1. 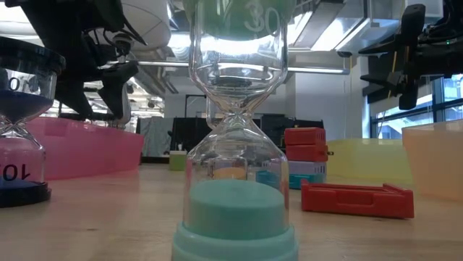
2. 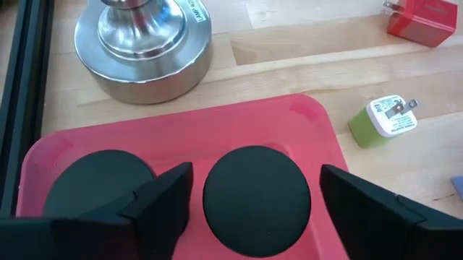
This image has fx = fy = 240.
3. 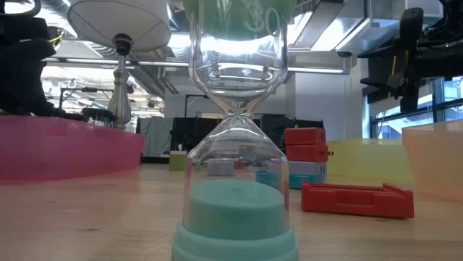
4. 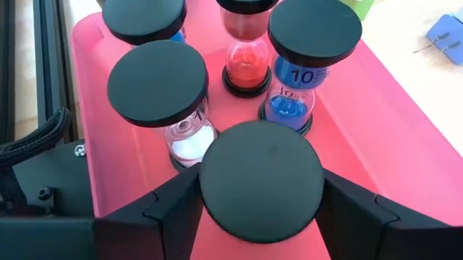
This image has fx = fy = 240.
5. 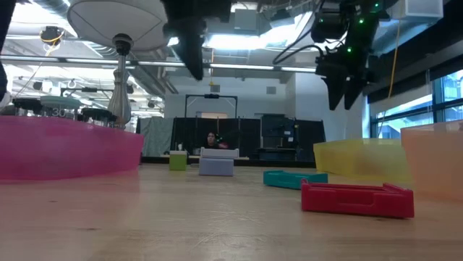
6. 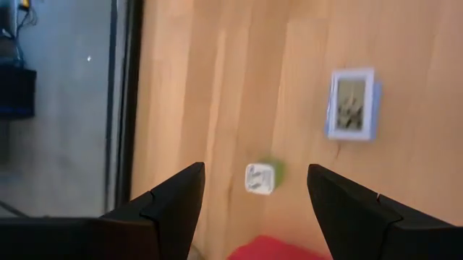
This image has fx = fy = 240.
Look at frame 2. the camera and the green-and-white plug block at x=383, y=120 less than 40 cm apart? yes
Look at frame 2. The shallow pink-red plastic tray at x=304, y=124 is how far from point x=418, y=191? Around 13.0 cm, point to point.
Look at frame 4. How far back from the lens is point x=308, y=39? Roughly 11.3 cm.
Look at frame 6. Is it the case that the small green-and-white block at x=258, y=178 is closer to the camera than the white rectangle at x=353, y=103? no
